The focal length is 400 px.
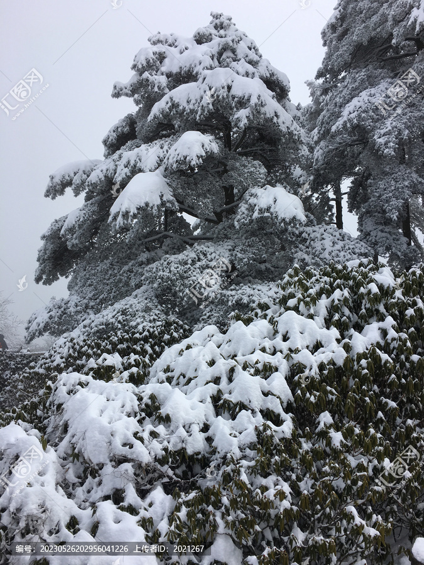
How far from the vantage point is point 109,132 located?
13.0 metres

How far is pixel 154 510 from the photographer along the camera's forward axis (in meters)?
3.12

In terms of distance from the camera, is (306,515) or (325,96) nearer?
(306,515)

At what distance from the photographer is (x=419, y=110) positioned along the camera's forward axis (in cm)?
1069

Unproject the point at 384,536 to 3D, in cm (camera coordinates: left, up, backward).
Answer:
(-129, -191, -304)

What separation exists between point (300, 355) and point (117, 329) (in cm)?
527

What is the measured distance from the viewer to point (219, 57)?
11.0 meters

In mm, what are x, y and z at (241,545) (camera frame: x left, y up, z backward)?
(-229, -2039, -3139)

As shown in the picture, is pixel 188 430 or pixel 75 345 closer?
pixel 188 430

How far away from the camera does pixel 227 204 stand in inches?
475

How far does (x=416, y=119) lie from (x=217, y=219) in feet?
19.3

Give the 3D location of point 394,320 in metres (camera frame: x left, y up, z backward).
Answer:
(-1.98, -0.41, -4.39)

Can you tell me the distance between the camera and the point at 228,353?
4500mm

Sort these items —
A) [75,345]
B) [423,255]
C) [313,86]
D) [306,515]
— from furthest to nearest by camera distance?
[313,86] > [423,255] > [75,345] > [306,515]

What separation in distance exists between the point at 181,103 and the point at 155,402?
7.86 meters

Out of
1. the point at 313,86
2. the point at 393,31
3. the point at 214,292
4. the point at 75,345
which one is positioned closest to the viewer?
the point at 75,345

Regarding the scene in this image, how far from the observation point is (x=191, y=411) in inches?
144

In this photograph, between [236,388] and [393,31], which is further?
[393,31]

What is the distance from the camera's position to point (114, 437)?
330 centimetres

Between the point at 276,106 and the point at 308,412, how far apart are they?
809cm

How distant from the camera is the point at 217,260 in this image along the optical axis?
30.5 feet

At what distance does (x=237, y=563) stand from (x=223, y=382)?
1.48m

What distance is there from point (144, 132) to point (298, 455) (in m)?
10.1
